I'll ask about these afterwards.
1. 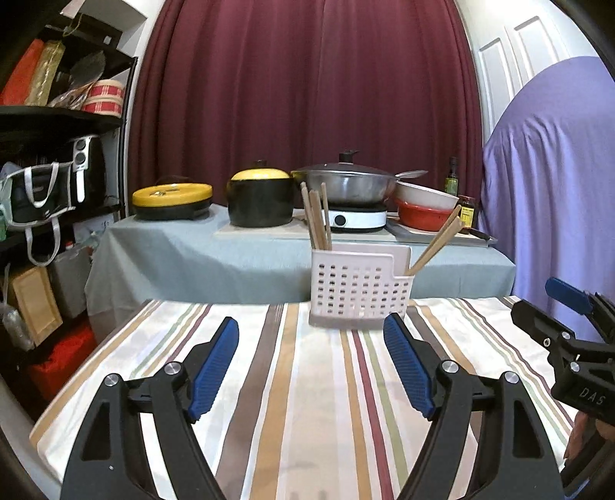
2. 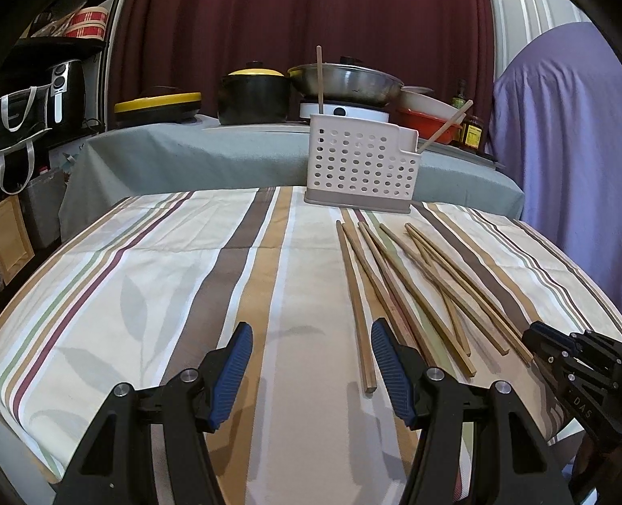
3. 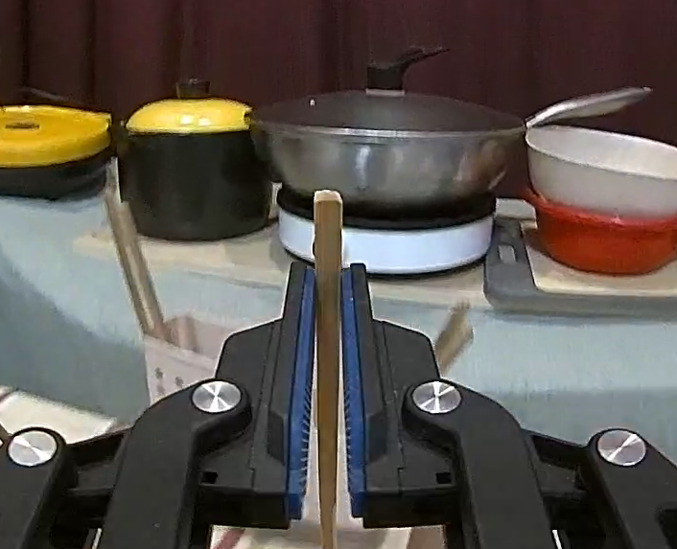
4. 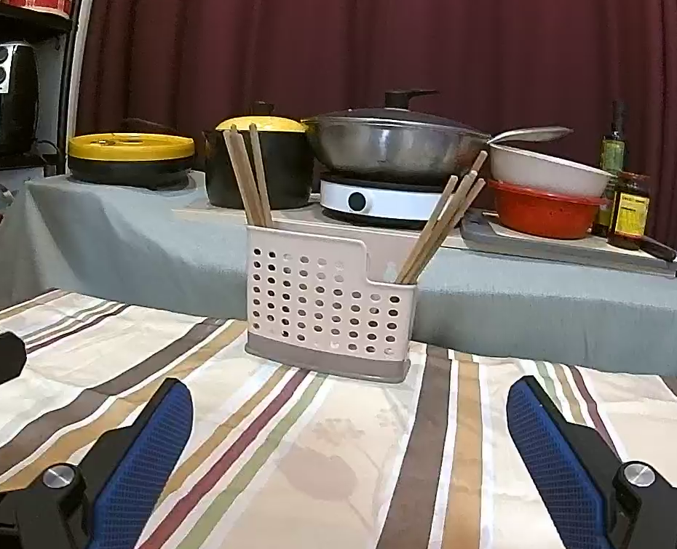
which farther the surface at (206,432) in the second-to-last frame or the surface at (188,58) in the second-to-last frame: The surface at (188,58) in the second-to-last frame
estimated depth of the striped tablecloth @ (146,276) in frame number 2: 20 cm
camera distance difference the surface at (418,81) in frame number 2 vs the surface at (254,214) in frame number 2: 49 cm
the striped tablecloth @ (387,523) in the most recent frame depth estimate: 26 cm
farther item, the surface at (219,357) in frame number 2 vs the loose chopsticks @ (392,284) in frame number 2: The loose chopsticks @ (392,284) in frame number 2
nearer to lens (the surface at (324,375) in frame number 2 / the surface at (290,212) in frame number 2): The surface at (324,375) in frame number 2
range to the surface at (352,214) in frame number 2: 37 cm
